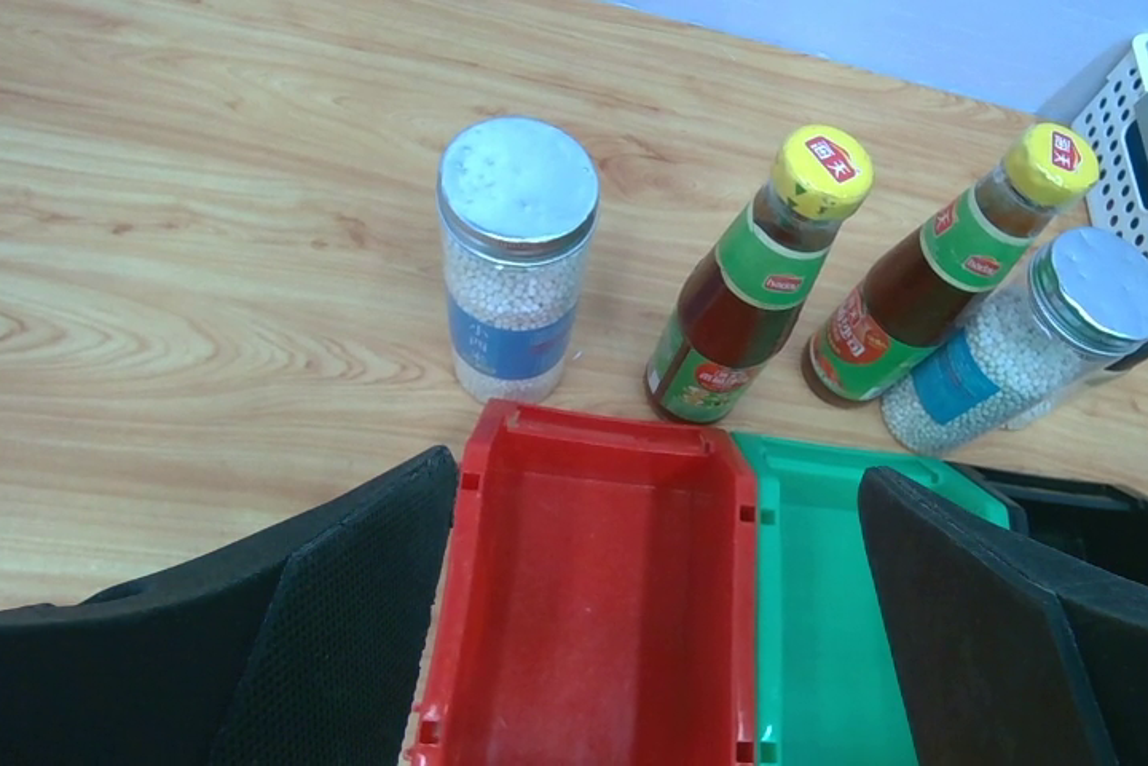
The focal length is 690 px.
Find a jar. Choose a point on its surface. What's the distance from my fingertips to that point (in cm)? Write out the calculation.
Where the fingertips would meet: pixel (661, 475), depth ≈ 14.9 cm
Jar: pixel (518, 184), depth ≈ 24.3 cm
Forward = object depth - fingertip depth = 24.3 - 14.9 = 9.4 cm
Right of the fingertips ≈ -5.1 cm
Down from the fingertips ≈ -9.1 cm
Total distance = √(forward² + right² + down²) = √(9.4² + (-5.1)² + (-9.1)²) = 14.0 cm
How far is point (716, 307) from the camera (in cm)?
28.4
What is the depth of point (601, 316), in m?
0.400
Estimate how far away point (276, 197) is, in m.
0.385
